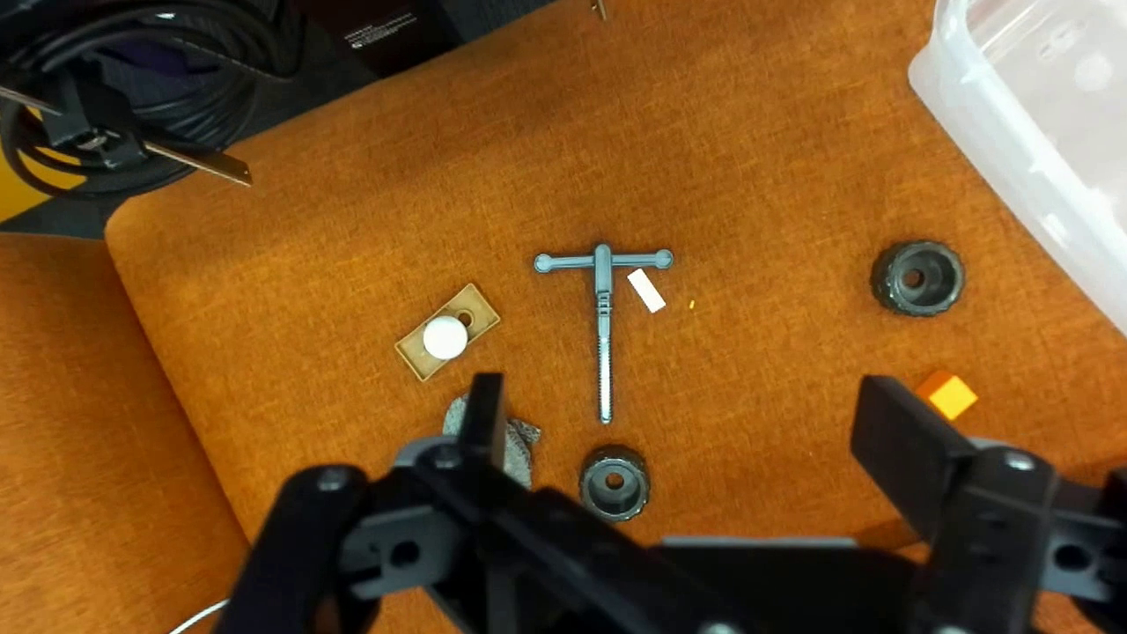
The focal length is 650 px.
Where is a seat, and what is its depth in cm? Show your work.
Position in the image: (767, 176)
Opposite edges: (118, 272), (1058, 268)
Size in the image = √((1058 − 118)² + (272 − 268)²) = 940 px
Real size ≈ 79.4 cm
Distance = focal length × real size / size in the image = 650 × 79.4 / 940 = 54.9 cm
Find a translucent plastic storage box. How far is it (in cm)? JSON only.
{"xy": [1012, 142], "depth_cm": 39.1}
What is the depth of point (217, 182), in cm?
57.4
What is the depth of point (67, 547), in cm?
49.5
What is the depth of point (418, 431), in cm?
56.3
